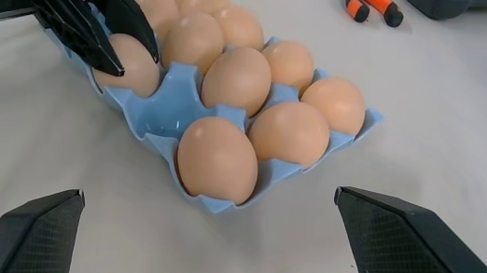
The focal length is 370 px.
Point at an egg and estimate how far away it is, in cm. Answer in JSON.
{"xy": [215, 157], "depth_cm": 18.2}
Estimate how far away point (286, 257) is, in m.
0.192
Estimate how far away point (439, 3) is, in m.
0.425
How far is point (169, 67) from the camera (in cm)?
23.9
